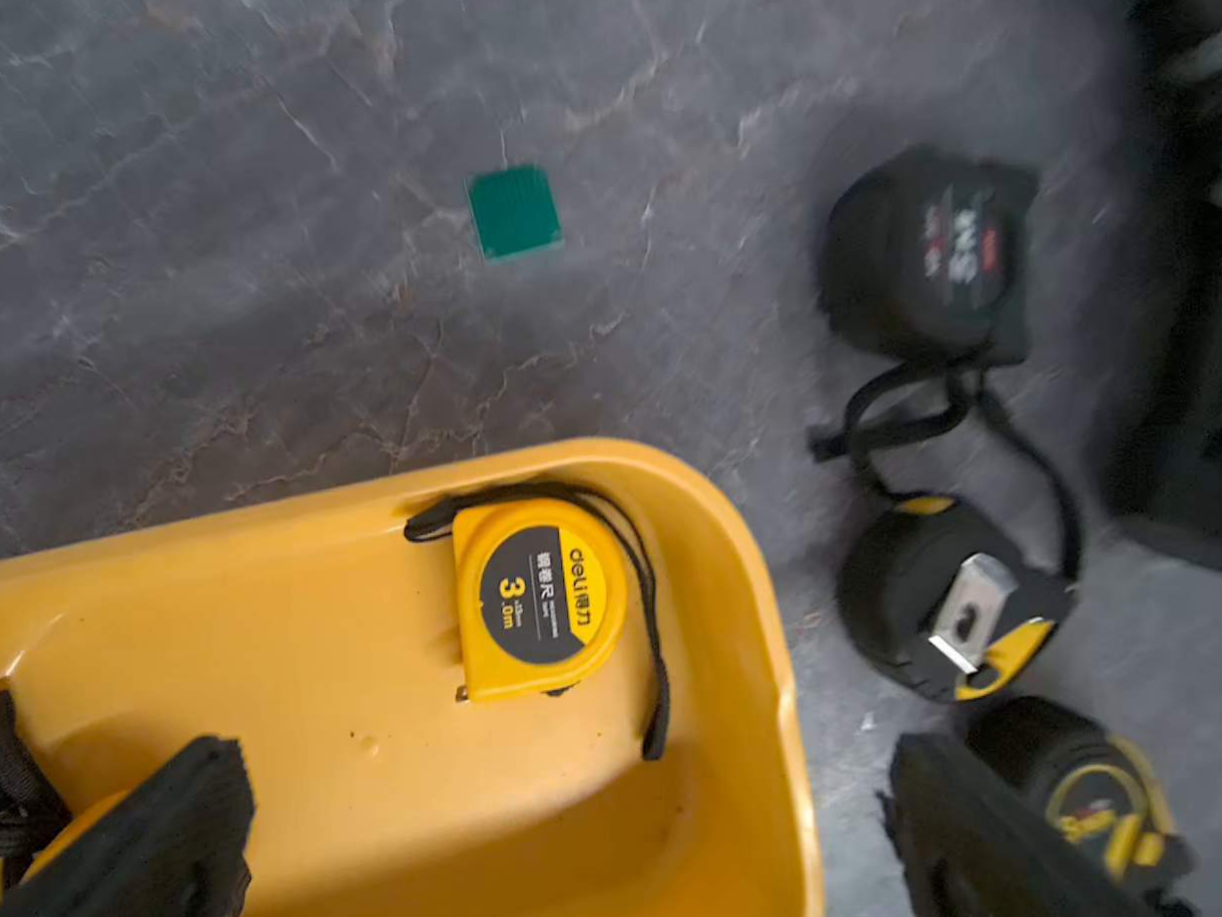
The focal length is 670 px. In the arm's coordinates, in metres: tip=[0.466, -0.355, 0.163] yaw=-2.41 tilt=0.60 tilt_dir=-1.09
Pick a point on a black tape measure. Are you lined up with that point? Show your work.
Black tape measure: at (950, 611)
Going straight down, the gripper lands at: (492, 623)
Offset right in the picture ≈ 0.152 m
Offset up in the picture ≈ -0.001 m
Picture right, in the arm's axes = (cos(yaw), sin(yaw)) = (cos(-2.41), sin(-2.41)) = (-0.744, -0.668)
Picture up, in the arm's axes = (-sin(yaw), cos(yaw)) = (0.668, -0.744)
Move = offset right * picture right + offset up * picture up = 0.152 * (-0.744, -0.668) + (-0.001) * (0.668, -0.744) = (-0.114, -0.101) m
Target = tip + move = (0.466, -0.355) + (-0.114, -0.101) = (0.352, -0.456) m
Distance to move = sqrt((-0.114)^2 + (-0.101)^2) = 0.152 m
Lined up (within 0.02 m)? 0.152 >= 0.02, so no
